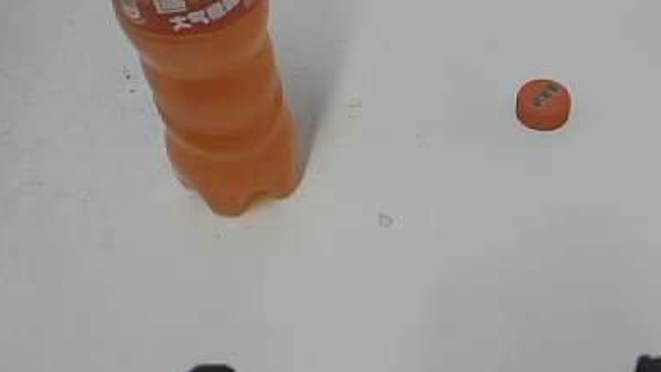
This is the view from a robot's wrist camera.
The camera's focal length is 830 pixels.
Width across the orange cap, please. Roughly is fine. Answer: about 1 inch
